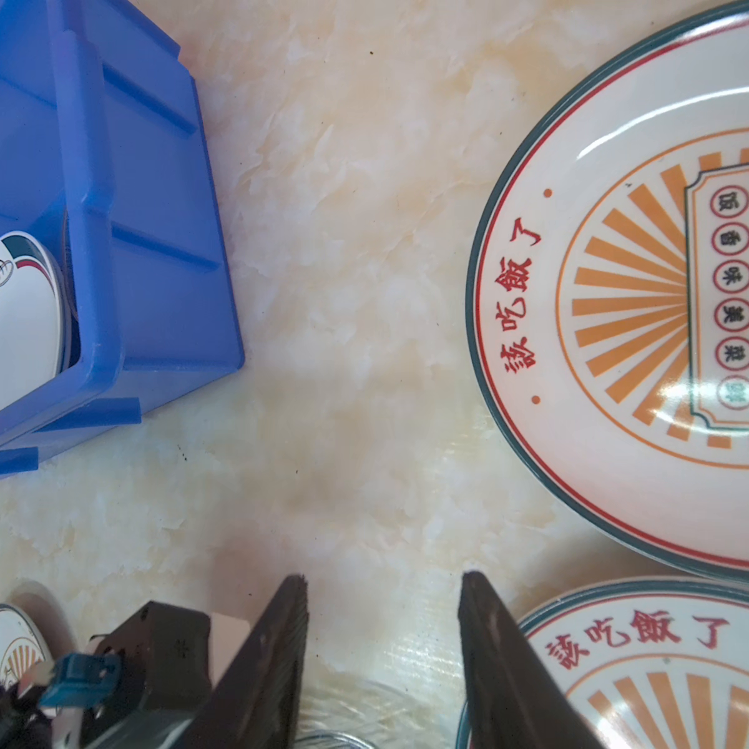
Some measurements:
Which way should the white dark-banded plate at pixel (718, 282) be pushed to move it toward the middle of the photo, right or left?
Left

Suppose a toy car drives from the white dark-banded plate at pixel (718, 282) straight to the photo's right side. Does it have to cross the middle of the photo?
No

